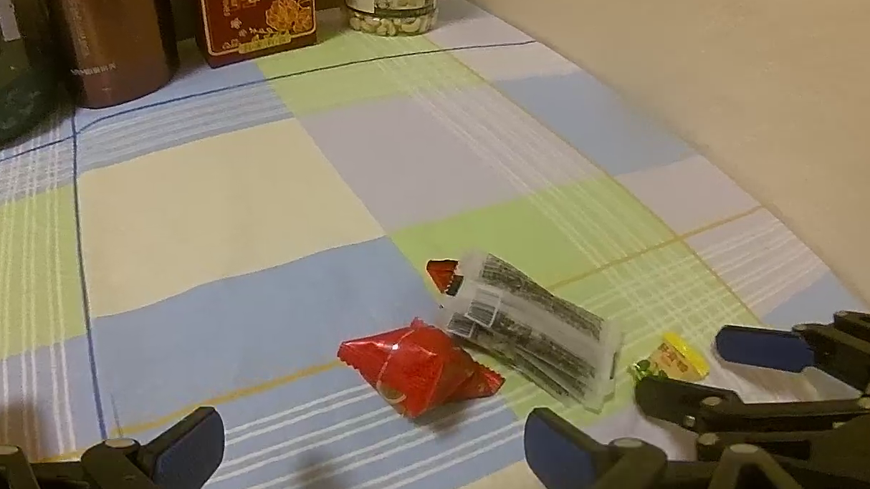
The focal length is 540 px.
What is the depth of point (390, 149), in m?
0.36
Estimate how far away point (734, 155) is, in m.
0.36
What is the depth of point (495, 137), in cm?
37.4
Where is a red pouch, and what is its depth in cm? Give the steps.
Location: (415, 366)
Edges: (391, 403), (445, 333)
Span in pixels = √((445 − 391)² + (403 − 333)²) = 88 px
Physical span ≈ 3.5 cm
Depth = focal length × physical span / span in pixels = 540 × 3.5 / 88 = 21.5 cm
